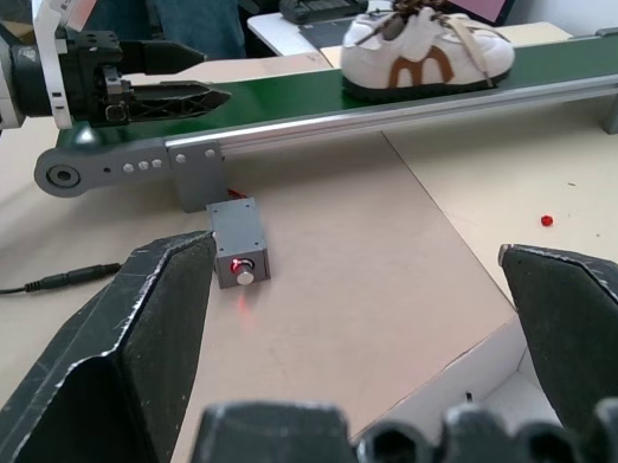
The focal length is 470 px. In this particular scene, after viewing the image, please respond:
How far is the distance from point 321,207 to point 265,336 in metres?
0.139

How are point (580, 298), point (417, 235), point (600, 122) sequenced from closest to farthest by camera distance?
point (580, 298) < point (417, 235) < point (600, 122)

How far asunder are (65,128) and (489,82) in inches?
14.12

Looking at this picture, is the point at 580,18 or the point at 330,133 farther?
the point at 580,18

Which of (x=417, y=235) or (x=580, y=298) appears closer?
(x=580, y=298)

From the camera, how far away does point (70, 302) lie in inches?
13.25

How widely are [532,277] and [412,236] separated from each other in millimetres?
298

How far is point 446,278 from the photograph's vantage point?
352mm

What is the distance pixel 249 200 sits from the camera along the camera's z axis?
0.368 meters

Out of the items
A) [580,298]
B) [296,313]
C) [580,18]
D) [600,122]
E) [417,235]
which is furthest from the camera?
[580,18]

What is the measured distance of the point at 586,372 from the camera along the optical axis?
2.88 inches

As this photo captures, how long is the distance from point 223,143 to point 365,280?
15.6 centimetres

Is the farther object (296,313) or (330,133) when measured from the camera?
(330,133)

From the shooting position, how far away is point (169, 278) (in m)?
0.076

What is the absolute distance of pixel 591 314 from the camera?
0.072 metres

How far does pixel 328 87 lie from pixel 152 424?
406mm

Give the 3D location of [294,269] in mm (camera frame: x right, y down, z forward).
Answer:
(-11, 29, 358)

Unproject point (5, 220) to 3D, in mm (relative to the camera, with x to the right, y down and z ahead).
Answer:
(-256, -9, 404)

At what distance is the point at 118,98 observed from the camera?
1.110ft

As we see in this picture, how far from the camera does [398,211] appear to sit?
0.410 m

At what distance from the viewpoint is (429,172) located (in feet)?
1.480

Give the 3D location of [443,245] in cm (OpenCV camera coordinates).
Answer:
(10.9, 1.2, 37.8)

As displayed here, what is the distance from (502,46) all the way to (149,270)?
0.430m
